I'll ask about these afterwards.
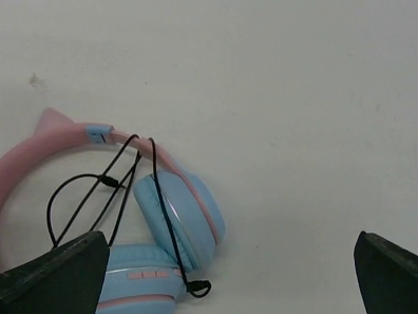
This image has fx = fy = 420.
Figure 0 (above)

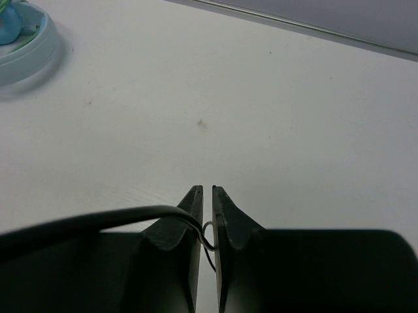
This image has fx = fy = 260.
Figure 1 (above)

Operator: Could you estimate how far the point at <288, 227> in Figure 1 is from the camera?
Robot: 0.339 m.
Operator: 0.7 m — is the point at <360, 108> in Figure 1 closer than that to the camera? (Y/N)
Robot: Y.
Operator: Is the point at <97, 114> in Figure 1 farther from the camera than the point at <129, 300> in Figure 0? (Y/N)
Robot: Y.
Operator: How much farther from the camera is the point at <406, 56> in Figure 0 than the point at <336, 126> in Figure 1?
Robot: 0.110 m.
